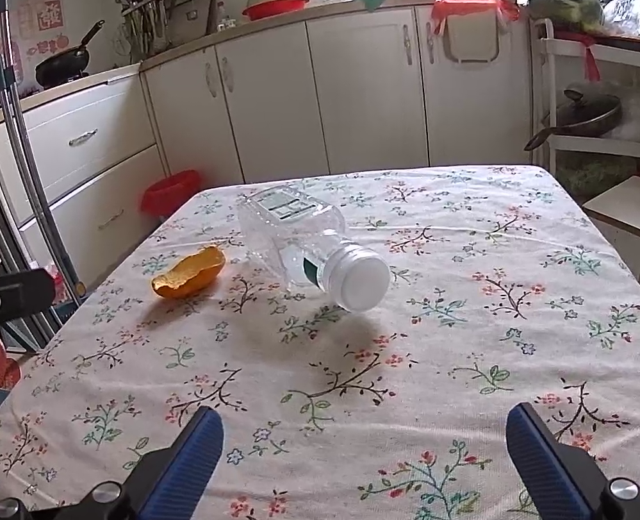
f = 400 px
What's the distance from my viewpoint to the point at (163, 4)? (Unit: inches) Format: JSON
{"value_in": 62.4}
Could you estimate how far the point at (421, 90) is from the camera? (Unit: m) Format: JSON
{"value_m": 1.203}
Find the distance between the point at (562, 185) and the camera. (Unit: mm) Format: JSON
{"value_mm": 975}
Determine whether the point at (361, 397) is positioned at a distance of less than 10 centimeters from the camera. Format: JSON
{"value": false}
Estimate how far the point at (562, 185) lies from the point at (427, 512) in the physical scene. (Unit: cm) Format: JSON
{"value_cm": 112.0}
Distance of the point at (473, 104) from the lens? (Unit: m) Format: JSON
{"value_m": 1.161}
